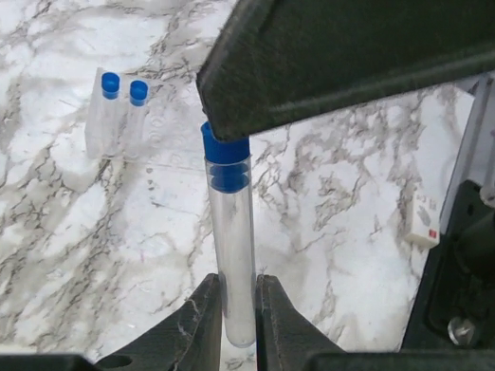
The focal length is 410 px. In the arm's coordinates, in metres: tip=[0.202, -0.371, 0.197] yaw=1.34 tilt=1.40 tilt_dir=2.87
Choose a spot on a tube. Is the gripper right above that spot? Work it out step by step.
Tube: pixel (229, 198)
Where the gripper would land: (242, 284)
Offset right in the picture ≈ -0.012 m
Offset up in the picture ≈ 0.008 m
Picture right, in the arm's axes = (cos(yaw), sin(yaw)) = (cos(1.34), sin(1.34)) = (0.229, 0.973)
Picture up, in the arm's axes = (-sin(yaw), cos(yaw)) = (-0.973, 0.229)
Move = offset right × picture right + offset up × picture up = -0.012 × (0.229, 0.973) + 0.008 × (-0.973, 0.229) = (-0.011, -0.010) m
New position = tip + move = (0.202, -0.371) + (-0.011, -0.010) = (0.191, -0.381) m
Distance to move = √((-0.011)² + (-0.010)²) = 0.015 m
Lined up (within 0.02 m)? 0.015 < 0.02, so yes
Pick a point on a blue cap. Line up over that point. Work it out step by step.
Blue cap: pixel (109, 81)
Where the gripper would land: (242, 284)
Offset right in the picture ≈ -0.084 m
Offset up in the picture ≈ 0.185 m
Picture right, in the arm's axes = (cos(yaw), sin(yaw)) = (cos(1.34), sin(1.34)) = (0.229, 0.973)
Picture up, in the arm's axes = (-sin(yaw), cos(yaw)) = (-0.973, 0.229)
Move = offset right × picture right + offset up × picture up = -0.084 × (0.229, 0.973) + 0.185 × (-0.973, 0.229) = (-0.199, -0.039) m
New position = tip + move = (0.202, -0.371) + (-0.199, -0.039) = (0.003, -0.410) m
Distance to move = √((-0.199)² + (-0.039)²) = 0.203 m
Lined up to begin with (within 0.02 m)? 0.203 ≥ 0.02, so no
